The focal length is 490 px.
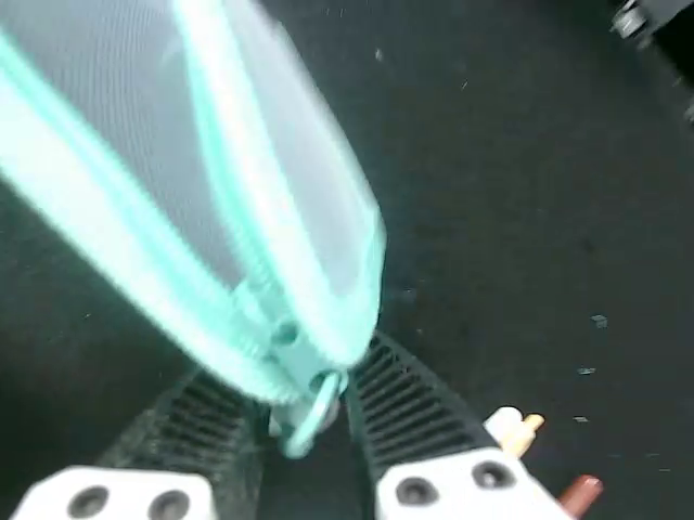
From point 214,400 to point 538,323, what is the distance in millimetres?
261

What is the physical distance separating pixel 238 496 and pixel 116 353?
0.18 m

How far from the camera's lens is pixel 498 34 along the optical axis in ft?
1.18

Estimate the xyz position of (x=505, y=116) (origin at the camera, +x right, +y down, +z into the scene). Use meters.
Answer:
(0.114, -0.094, 0.342)

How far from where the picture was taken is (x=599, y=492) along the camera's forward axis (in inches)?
11.50

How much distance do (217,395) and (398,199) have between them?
0.22 m

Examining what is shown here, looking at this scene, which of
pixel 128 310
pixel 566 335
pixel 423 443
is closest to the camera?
pixel 423 443

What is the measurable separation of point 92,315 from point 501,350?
0.23m

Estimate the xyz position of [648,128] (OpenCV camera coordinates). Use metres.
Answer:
(0.236, -0.095, 0.378)

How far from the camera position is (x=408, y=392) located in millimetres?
98

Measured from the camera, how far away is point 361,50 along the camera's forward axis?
0.32 metres

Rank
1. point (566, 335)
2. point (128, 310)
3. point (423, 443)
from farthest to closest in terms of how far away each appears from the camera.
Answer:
point (566, 335) → point (128, 310) → point (423, 443)

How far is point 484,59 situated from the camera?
1.145 feet

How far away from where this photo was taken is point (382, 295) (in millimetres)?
284

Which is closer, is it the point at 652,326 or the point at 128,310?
the point at 128,310

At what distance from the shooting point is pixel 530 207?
0.33 meters

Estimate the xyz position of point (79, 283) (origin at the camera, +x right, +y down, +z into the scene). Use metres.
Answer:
(-0.128, 0.015, 0.243)

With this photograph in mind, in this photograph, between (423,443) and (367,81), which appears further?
(367,81)

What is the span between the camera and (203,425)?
0.09 metres

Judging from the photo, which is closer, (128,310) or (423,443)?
(423,443)

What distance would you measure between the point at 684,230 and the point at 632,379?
125mm

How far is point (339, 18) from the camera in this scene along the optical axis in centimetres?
32.3

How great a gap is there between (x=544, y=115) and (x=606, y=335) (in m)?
0.16
